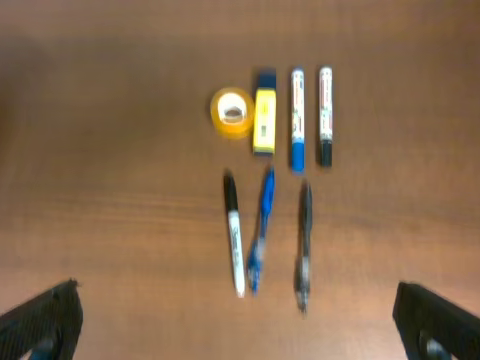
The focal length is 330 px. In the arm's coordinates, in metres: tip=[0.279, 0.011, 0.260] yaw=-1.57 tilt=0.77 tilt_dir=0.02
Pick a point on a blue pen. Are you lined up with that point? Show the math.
Blue pen: at (256, 258)
Where the gripper would land if it went straight down: (247, 294)
Gap right in the image: about 0.010 m
Gap up in the image: about 0.038 m
Image right, in the arm's axes = (cos(yaw), sin(yaw)) = (cos(-1.57), sin(-1.57)) = (0.001, -1.000)
Image up, in the arm's axes = (-sin(yaw), cos(yaw)) = (1.000, 0.001)
Move = gap right * image right + gap up * image up = 0.010 * (0.001, -1.000) + 0.038 * (1.000, 0.001) = (0.038, -0.010) m
Target = tip + move = (0.279, 0.011) + (0.038, -0.010) = (0.317, 0.001) m
Length of the move = sqrt(0.038^2 + (-0.010)^2) = 0.039 m
Lined up (within 0.02 m)? 0.039 >= 0.02, so no
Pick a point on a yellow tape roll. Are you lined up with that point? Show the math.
Yellow tape roll: at (231, 103)
Where the gripper would land if it went straight down: (247, 294)
Gap right in the image: about -0.020 m
Gap up in the image: about 0.227 m
Image right, in the arm's axes = (cos(yaw), sin(yaw)) = (cos(-1.57), sin(-1.57)) = (0.001, -1.000)
Image up, in the arm's axes = (-sin(yaw), cos(yaw)) = (1.000, 0.001)
Move = gap right * image right + gap up * image up = -0.020 * (0.001, -1.000) + 0.227 * (1.000, 0.001) = (0.227, 0.020) m
Target = tip + move = (0.279, 0.011) + (0.227, 0.020) = (0.506, 0.031) m
Length of the move = sqrt(0.227^2 + 0.020^2) = 0.228 m
Lined up (within 0.02 m)? 0.228 >= 0.02, so no
